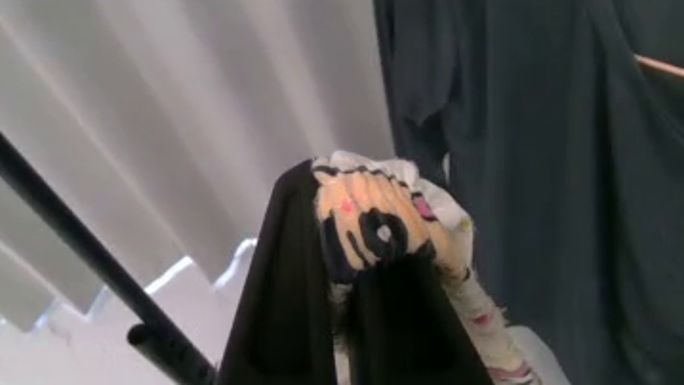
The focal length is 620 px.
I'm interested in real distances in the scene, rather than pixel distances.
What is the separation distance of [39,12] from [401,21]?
71.5cm

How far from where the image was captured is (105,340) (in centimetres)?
146.3

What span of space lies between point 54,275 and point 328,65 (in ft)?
2.797

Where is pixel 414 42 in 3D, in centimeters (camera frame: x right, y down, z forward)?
(6.1, -12.7, 53.7)

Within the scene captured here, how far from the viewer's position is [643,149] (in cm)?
47.0

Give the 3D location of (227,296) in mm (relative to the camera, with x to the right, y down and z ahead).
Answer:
(-277, 254, 1475)

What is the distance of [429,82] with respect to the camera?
1.858 ft

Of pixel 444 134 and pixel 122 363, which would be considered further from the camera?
pixel 122 363

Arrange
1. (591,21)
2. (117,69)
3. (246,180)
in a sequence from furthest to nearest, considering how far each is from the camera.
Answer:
(246,180)
(117,69)
(591,21)

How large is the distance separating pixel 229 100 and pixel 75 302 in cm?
71.7

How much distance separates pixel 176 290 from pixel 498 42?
4.037 feet

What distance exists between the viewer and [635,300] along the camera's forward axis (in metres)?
0.635

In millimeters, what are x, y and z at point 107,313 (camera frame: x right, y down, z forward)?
(-592, 308, 1504)

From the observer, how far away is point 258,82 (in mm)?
1160

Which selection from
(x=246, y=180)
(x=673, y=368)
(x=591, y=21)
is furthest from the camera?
(x=246, y=180)

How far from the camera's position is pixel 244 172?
4.408 ft

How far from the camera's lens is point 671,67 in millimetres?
418

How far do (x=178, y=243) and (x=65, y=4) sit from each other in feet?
2.043

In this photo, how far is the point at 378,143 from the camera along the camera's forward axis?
132.9 cm

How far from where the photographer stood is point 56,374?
1440 millimetres

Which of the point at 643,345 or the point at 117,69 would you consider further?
the point at 117,69

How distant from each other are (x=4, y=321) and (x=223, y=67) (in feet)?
3.268

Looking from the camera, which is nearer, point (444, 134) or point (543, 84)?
point (543, 84)
